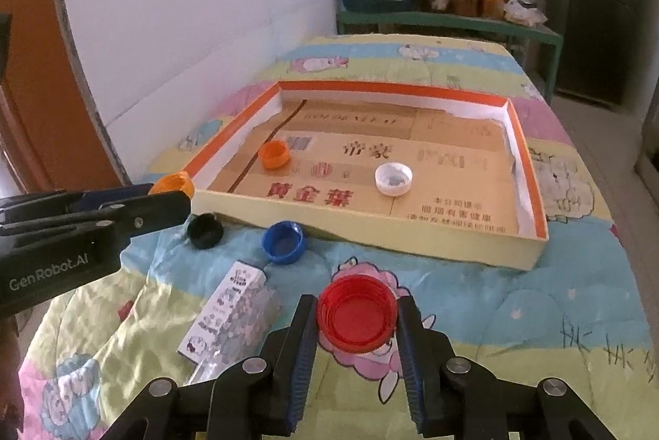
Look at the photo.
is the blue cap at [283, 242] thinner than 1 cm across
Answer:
nope
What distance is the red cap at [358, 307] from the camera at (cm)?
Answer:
11.7 cm
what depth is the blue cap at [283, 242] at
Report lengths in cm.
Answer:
22.9 cm
